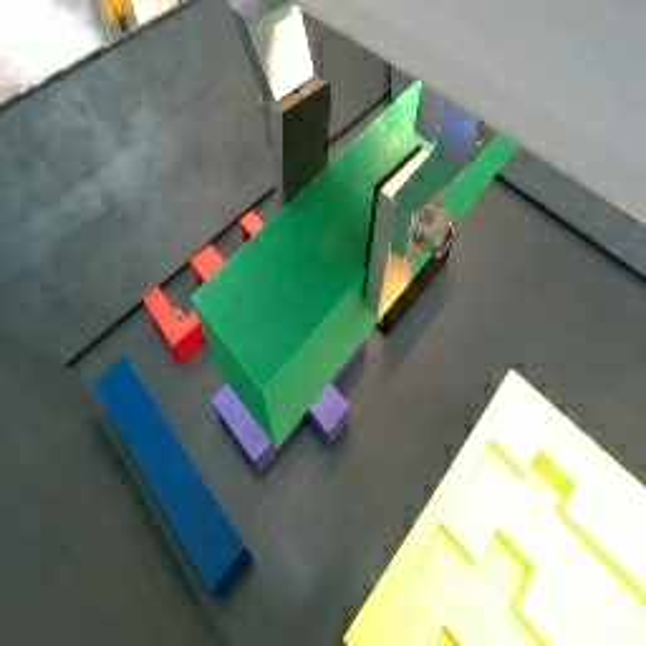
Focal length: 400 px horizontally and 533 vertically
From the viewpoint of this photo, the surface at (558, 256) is 49 cm away.
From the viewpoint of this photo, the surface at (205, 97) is 50 cm away.
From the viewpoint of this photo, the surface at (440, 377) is 43 cm away.
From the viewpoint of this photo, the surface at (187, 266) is 50 cm away.
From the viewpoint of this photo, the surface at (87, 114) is 43 cm away.
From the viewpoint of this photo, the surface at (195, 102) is 49 cm away.
